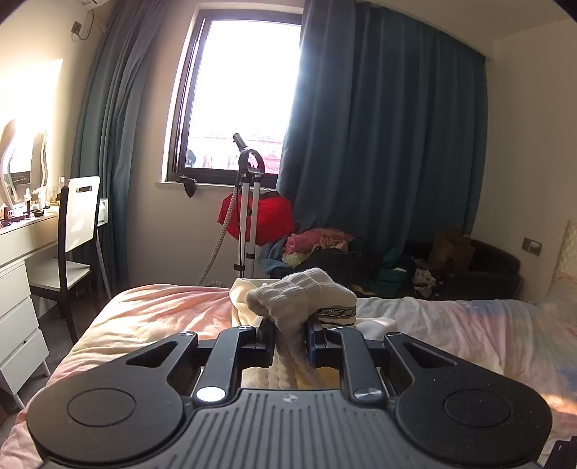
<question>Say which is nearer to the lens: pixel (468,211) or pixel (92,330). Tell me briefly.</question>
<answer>Should be pixel (92,330).</answer>
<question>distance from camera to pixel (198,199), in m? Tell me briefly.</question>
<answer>I'd estimate 1.68 metres.</answer>
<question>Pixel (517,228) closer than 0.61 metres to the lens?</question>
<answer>no</answer>
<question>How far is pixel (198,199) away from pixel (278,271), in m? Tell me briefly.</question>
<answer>~0.73 metres</answer>
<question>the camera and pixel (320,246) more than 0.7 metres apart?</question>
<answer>yes</answer>
